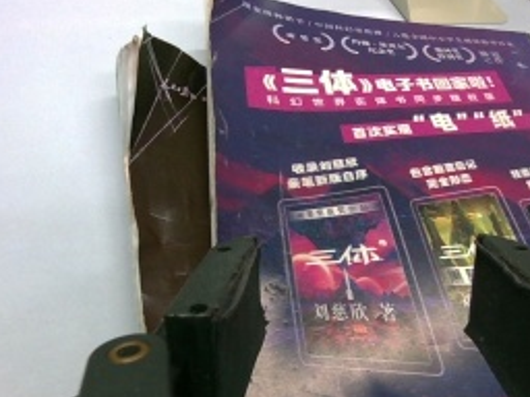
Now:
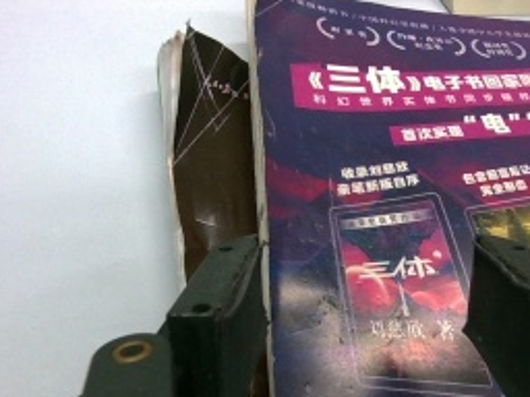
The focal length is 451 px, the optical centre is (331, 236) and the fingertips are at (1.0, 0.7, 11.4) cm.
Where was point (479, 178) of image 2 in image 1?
[425, 172]
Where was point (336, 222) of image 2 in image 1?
[285, 213]
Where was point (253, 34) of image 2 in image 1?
[209, 39]
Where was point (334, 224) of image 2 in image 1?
[283, 215]
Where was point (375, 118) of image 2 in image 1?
[327, 118]
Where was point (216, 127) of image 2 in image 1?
[173, 127]
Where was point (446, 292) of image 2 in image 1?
[390, 277]
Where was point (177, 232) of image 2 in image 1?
[131, 227]
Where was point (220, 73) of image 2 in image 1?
[178, 77]
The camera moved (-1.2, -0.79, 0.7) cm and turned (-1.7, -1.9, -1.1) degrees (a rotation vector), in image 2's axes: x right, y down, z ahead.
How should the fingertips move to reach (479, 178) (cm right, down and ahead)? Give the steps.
Same point in image 1: (425, 172)
Lens distortion: small
Without the rotation = (425, 172) rotated by (1.7, 1.9, 1.1) degrees = (443, 160)
Shift in x = 443 − 479 = -36 px
Pixels from centre = 443 − 331 = 112 px
Depth = (focal length × move right − pixels from centre × move ahead) ÷ shift = (451 × (-1.2) − 112 × 0.7) ÷ (-36) = (-541.2 − 78.4) ÷ (-36) = -619.6 ÷ (-36) = 17.2 cm
Right of the camera = (x − centre x) × depth ÷ focal length = (479 − 331) × 17.2 ÷ 451 = 5.6 cm
Down from the camera = (y − centre y) × depth ÷ focal length = (178 − 236) × 17.2 ÷ 451 = -2.2 cm
From the fingertips = (right, down, depth) − fingertips = (5.6, -2.2, 17.2) − (1.0, 0.7, 11.4) = (4.6, -2.9, 5.8) cm
Between the fingers? no
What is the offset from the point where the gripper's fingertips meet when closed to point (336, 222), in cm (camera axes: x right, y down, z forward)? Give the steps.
Same point in image 1: (285, 213)
Lens distortion: small
Without the rotation = (285, 213) rotated by (1.7, 1.9, 1.1) degrees = (301, 199)
Shift in x = 301 − 336 = -35 px
Pixels from centre = 301 − 331 = -30 px
Depth = (focal length × move right − pixels from centre × move ahead) ÷ shift = (451 × (-1.2) − (-30) × 0.7) ÷ (-35) = (-541.2 − (-21)) ÷ (-35) = -520.2 ÷ (-35) = 14.9 cm
Right of the camera = (x − centre x) × depth ÷ focal length = (336 − 331) × 14.9 ÷ 451 = 0.2 cm
Down from the camera = (y − centre y) × depth ÷ focal length = (222 − 236) × 14.9 ÷ 451 = -0.5 cm
From the fingertips = (right, down, depth) − fingertips = (0.2, -0.5, 14.9) − (1.0, 0.7, 11.4) = (-0.8, -1.2, 3.5) cm
Between the fingers? no
